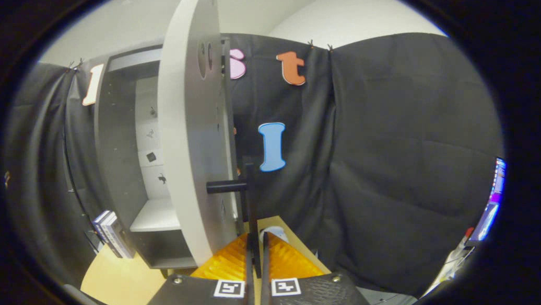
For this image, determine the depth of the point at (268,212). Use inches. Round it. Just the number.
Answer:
40
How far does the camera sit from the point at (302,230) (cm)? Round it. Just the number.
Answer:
112
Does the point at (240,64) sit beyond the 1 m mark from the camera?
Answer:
no
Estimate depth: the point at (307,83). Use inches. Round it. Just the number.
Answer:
35
